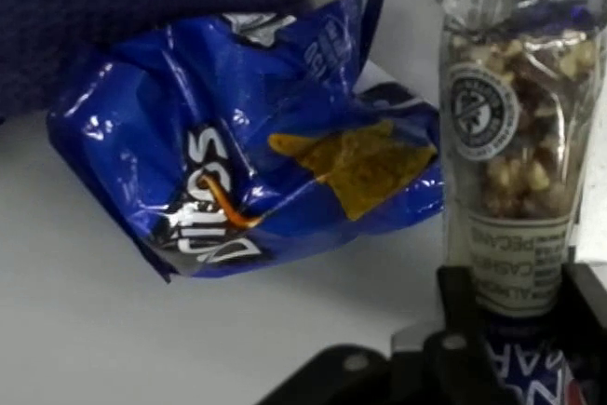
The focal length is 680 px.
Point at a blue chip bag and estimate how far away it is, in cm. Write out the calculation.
Pixel: (248, 145)
Endpoints: (79, 177), (415, 97)
Span in the image = sqrt((415 - 79)**2 + (177 - 97)**2) = 345 px
Real span ~ 11.1 cm
Depth = focal length * real span / span in the image = 680 * 11.1 / 345 = 21.9 cm
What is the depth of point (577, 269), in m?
0.161
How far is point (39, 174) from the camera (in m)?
0.282
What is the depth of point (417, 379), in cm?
12.5
